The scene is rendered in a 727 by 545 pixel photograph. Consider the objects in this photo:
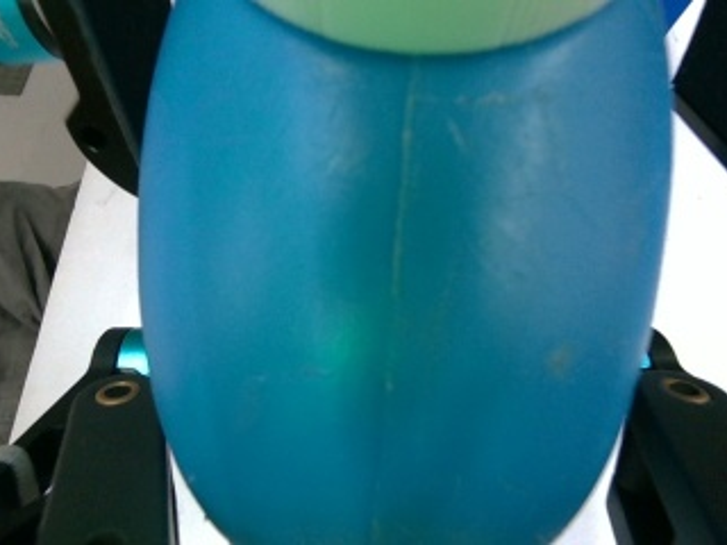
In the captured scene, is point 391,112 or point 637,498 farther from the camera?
point 637,498

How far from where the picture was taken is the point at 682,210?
0.35 meters

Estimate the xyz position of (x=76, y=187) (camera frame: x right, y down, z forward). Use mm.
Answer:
(-241, -72, 390)

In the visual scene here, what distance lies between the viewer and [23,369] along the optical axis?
1.063ft

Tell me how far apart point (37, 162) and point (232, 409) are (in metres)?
1.26

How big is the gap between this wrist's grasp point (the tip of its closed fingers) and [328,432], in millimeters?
59

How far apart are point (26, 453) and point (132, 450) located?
0.02m

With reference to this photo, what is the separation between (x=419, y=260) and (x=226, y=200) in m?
0.02

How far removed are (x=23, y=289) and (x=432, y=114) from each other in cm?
37.9

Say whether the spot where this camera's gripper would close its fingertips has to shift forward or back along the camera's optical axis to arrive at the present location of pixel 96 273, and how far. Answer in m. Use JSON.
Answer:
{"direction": "forward", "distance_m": 0.198}

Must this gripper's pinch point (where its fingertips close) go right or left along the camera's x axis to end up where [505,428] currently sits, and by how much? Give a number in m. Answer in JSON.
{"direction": "right", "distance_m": 0.018}

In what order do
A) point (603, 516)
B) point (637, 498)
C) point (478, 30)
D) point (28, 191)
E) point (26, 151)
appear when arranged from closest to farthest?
1. point (478, 30)
2. point (637, 498)
3. point (603, 516)
4. point (28, 191)
5. point (26, 151)

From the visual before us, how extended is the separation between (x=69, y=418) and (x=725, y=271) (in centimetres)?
38.3

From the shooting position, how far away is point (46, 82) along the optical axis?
114.9 cm

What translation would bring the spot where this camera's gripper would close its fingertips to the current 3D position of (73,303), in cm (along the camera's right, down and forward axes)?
(-18.5, 1.1, 18.9)

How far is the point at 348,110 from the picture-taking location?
1.85 inches

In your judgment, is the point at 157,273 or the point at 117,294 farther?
the point at 117,294

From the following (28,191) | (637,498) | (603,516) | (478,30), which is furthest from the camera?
(28,191)

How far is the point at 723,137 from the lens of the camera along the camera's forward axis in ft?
0.28

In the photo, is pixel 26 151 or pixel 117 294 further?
pixel 26 151

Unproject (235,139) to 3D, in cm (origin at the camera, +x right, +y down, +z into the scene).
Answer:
(-1.3, -1.4, 4.9)

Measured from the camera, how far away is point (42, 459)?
0.220 feet

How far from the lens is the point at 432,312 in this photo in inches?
2.05

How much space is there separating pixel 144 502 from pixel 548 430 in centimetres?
4.6

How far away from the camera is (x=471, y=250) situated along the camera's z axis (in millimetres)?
51

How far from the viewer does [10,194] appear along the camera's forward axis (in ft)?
1.18

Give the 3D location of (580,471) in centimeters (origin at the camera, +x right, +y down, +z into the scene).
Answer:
(2.7, 2.5, 6.4)
